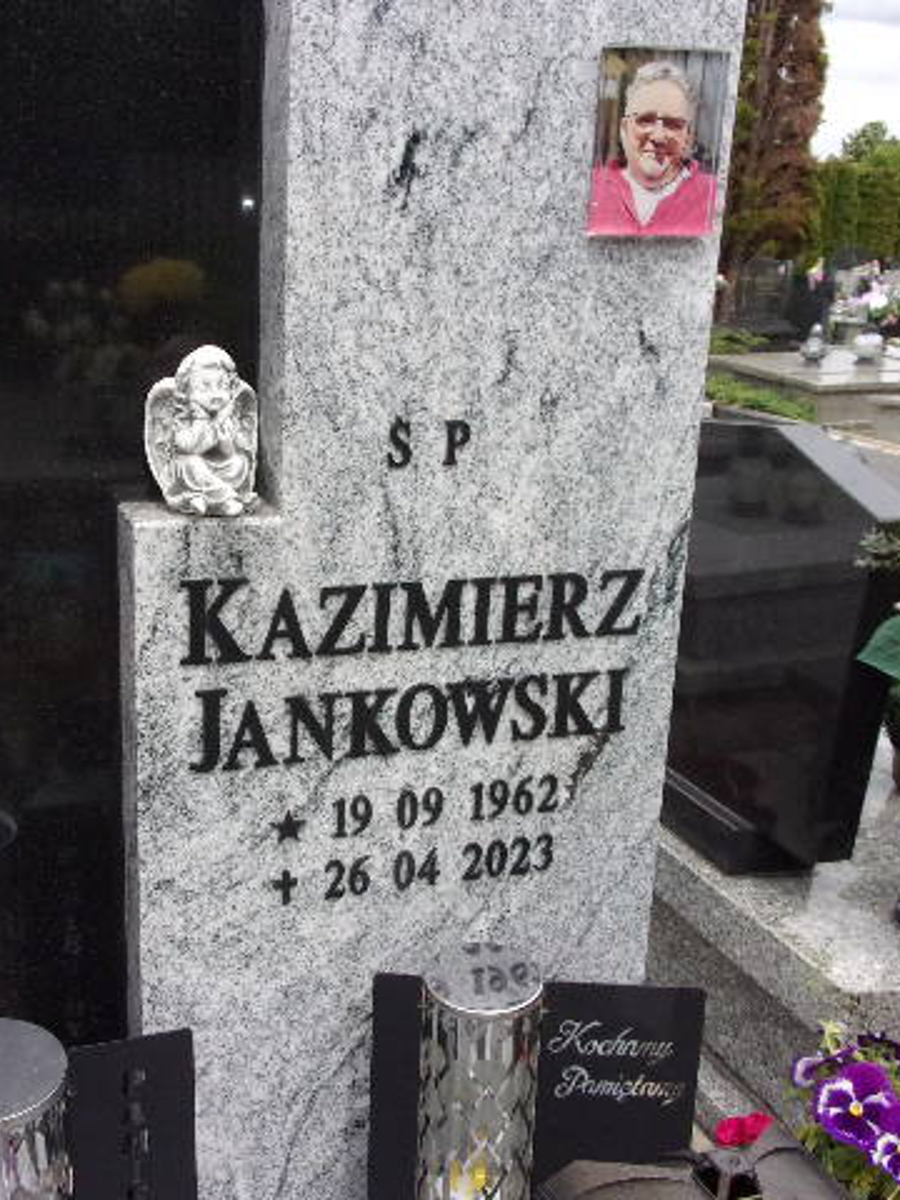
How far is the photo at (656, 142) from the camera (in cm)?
83.6
